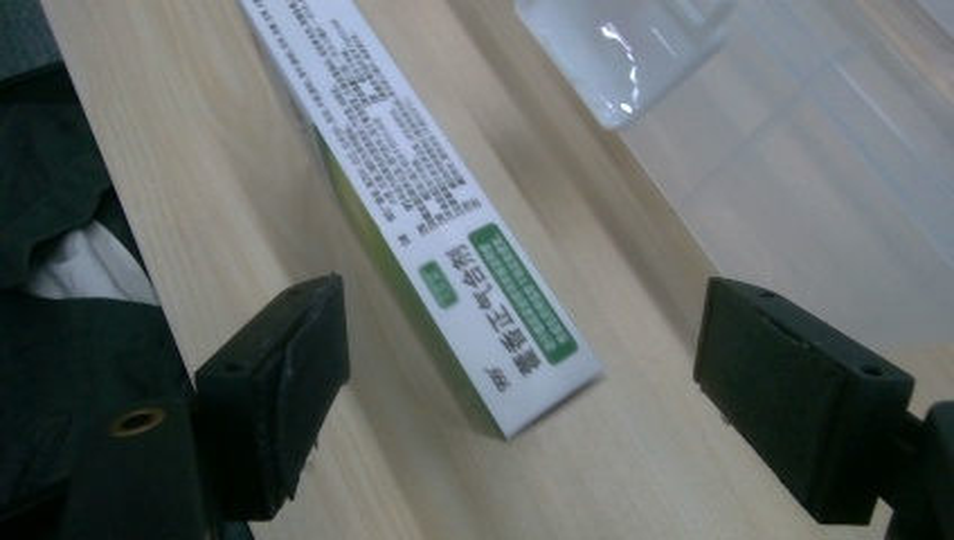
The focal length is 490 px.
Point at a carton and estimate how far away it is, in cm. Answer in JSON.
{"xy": [415, 214], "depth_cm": 11.4}
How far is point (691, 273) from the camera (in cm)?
22.1
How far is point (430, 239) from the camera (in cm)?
11.3
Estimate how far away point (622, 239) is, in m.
0.222
